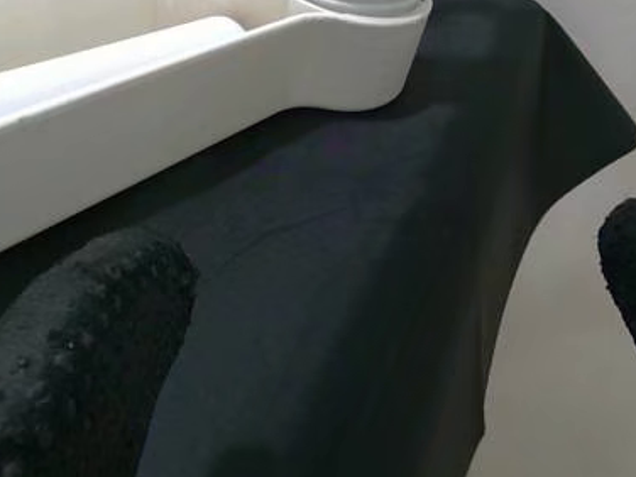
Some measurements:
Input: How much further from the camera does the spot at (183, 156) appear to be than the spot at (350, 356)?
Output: 1.4 inches
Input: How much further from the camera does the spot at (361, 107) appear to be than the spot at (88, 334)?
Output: 6.5 inches
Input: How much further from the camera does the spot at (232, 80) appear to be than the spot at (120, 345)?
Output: 4.8 inches
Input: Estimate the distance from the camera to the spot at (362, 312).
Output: 6.8 inches
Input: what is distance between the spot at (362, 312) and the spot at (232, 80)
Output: 3.1 inches
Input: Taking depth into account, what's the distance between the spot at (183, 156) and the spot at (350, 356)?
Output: 3.1 inches
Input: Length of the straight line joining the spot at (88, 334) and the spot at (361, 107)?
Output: 7.0 inches
